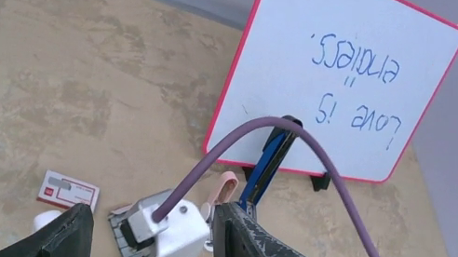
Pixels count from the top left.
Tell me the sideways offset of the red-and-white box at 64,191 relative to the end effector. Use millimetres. Left: 130 mm.
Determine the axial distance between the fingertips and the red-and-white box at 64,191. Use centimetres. 20.2 cm.
